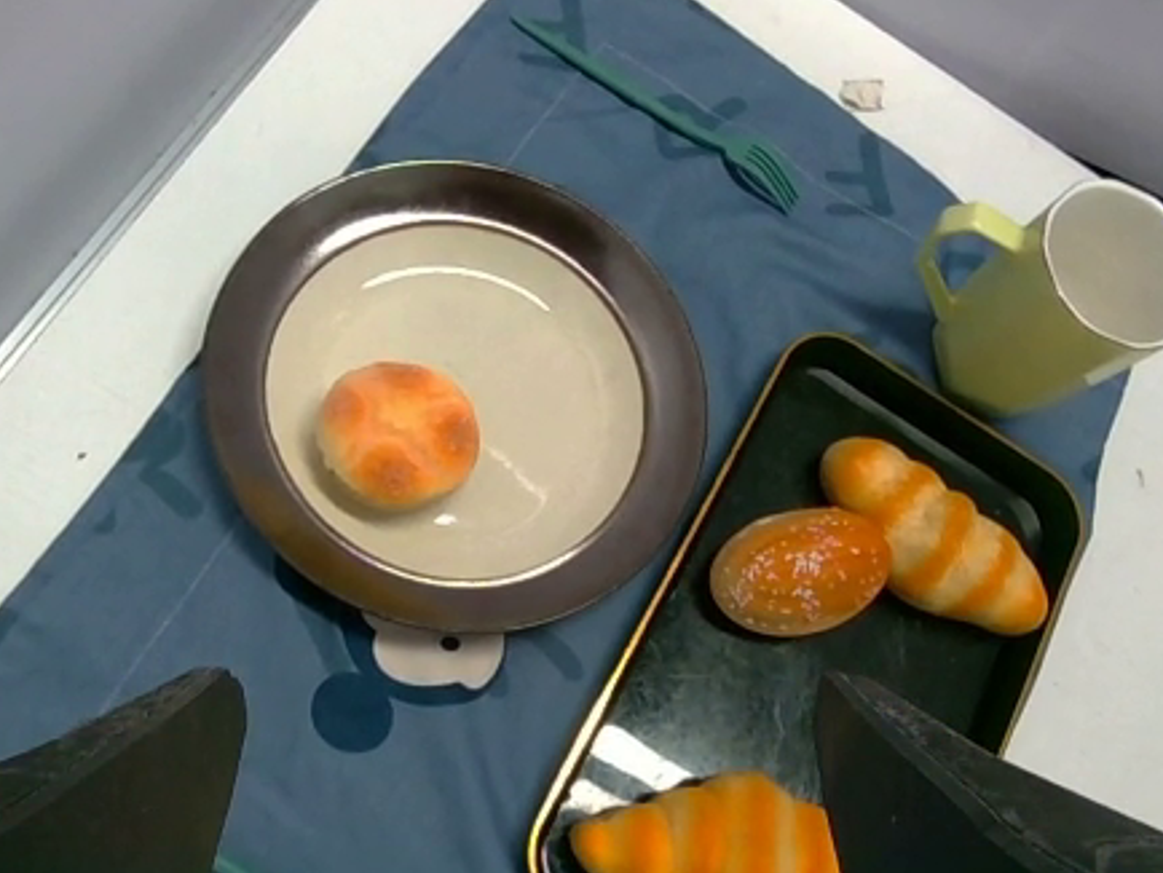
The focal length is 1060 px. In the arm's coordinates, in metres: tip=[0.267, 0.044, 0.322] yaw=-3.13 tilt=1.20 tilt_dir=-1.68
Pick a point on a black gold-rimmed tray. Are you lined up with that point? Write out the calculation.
Black gold-rimmed tray: pixel (703, 700)
Going straight down, the gripper lands at: (344, 825)
Offset right in the picture ≈ 0.158 m
Offset up in the picture ≈ 0.059 m
Picture right, in the arm's axes = (cos(yaw), sin(yaw)) = (cos(-3.13), sin(-3.13)) = (-1.000, -0.012)
Picture up, in the arm's axes = (-sin(yaw), cos(yaw)) = (0.012, -1.000)
Move = offset right · picture right + offset up · picture up = 0.158 · (-1.000, -0.012) + 0.059 · (0.012, -1.000) = (-0.157, -0.061) m
Target = tip + move = (0.267, 0.044) + (-0.157, -0.061) = (0.110, -0.017) m
Length of the move = √((-0.157)² + (-0.061)²) = 0.168 m
Lined up (within 0.02 m)? 0.168 ≥ 0.02, so no
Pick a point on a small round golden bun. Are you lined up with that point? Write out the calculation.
Small round golden bun: pixel (400, 432)
Going straight down, the gripper lands at: (344, 825)
Offset right in the picture ≈ 0.010 m
Offset up in the picture ≈ 0.156 m
Picture right, in the arm's axes = (cos(yaw), sin(yaw)) = (cos(-3.13), sin(-3.13)) = (-1.000, -0.012)
Picture up, in the arm's axes = (-sin(yaw), cos(yaw)) = (0.012, -1.000)
Move = offset right · picture right + offset up · picture up = 0.010 · (-1.000, -0.012) + 0.156 · (0.012, -1.000) = (-0.008, -0.156) m
Target = tip + move = (0.267, 0.044) + (-0.008, -0.156) = (0.259, -0.112) m
Length of the move = √((-0.008)² + (-0.156)²) = 0.156 m
Lined up (within 0.02 m)? 0.156 ≥ 0.02, so no
